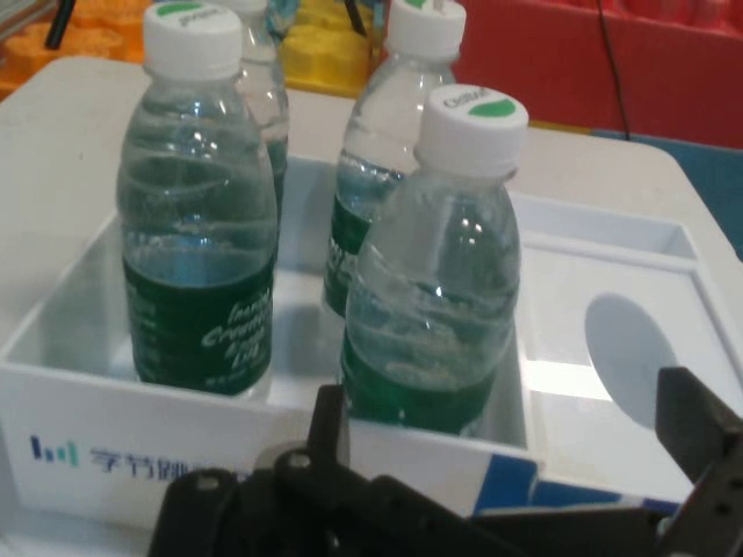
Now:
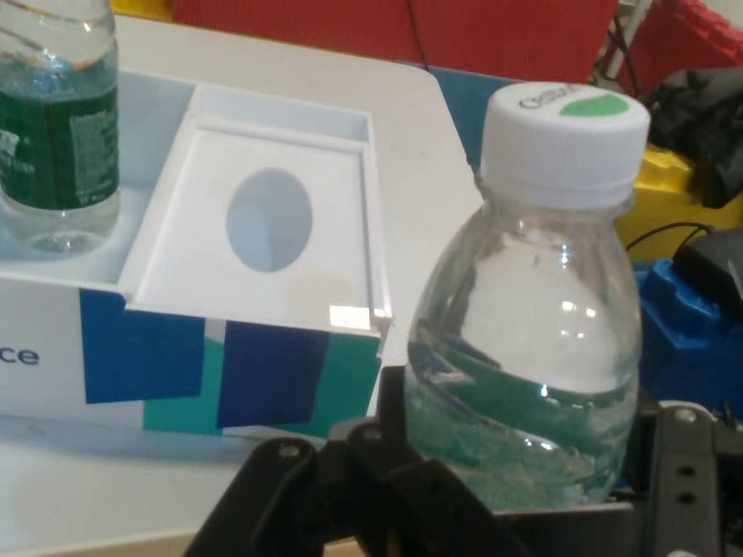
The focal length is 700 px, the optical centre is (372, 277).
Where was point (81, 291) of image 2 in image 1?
[494, 457]
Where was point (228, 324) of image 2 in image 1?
[645, 501]
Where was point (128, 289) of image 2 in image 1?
[539, 456]
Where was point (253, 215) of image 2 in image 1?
[608, 350]
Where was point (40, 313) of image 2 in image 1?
[442, 474]
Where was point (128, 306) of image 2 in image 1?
[541, 475]
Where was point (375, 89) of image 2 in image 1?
[616, 172]
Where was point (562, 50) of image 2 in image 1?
out of view
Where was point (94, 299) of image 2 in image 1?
[505, 465]
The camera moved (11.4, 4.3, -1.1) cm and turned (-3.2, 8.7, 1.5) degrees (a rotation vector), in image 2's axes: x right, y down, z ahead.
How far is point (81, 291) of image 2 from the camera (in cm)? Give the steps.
Match in image 1: (494, 457)
Lens distortion: small
With the camera's turn undone = (494, 457) rotated by (3.2, -8.7, -1.5) degrees = (390, 412)
Disparity in x = 390 - 81 = 309 px
Pixels from centre = 390 - 372 = 18 px
Depth = (focal length × move right - pixels from centre × move ahead) / disparity = (700 × 11.4 - 18 × (-1.1)) / 309 = (7980 - (-19.8)) / 309 = 7999.8 / 309 = 25.9 cm
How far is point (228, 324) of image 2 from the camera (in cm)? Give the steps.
Match in image 1: (645, 501)
Lens distortion: small
With the camera's turn undone = (645, 501) rotated by (3.2, -8.7, -1.5) degrees = (530, 444)
Disparity in x = 530 - 228 = 302 px
Pixels from centre = 530 - 372 = 158 px
Depth = (focal length × move right - pixels from centre × move ahead) / disparity = (700 × 11.4 - 158 × (-1.1)) / 302 = (7980 - (-173.8)) / 302 = 8153.8 / 302 = 27.0 cm
